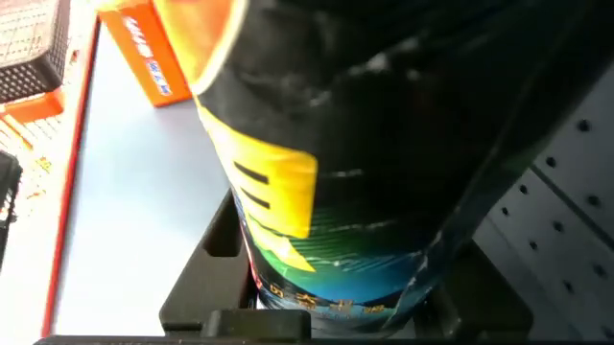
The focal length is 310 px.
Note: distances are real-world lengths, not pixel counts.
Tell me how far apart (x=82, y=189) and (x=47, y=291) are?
92 mm

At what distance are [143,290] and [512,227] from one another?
9.77 inches

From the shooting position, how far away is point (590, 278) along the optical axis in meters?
0.16

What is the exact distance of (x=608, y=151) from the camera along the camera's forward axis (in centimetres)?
13.6

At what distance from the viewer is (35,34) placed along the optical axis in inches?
21.52

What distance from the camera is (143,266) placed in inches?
8.83

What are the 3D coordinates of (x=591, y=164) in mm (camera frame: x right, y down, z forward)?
(132, -3, 144)

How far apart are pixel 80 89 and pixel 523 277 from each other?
1.454 ft

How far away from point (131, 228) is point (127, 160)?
7.7 cm

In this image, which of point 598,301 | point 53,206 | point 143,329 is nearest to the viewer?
point 598,301

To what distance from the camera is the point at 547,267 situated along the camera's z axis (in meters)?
0.18

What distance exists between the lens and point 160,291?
0.696 feet

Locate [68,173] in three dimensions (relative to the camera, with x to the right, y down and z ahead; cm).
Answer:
(-20.9, 0.2, 27.4)

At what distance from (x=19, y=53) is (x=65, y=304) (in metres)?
0.52

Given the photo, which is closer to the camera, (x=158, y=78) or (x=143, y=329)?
(x=143, y=329)

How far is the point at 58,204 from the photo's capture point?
0.25 m

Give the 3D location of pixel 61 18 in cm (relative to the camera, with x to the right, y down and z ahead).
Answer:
(-46.4, -29.2, 59.3)

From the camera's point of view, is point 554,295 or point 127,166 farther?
point 127,166

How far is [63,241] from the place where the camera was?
240 mm

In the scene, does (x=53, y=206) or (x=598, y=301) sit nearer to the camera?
(x=598, y=301)

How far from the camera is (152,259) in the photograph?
22.8 cm

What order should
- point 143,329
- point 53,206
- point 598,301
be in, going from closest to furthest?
point 598,301 < point 143,329 < point 53,206

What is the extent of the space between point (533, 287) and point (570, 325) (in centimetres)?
2.3
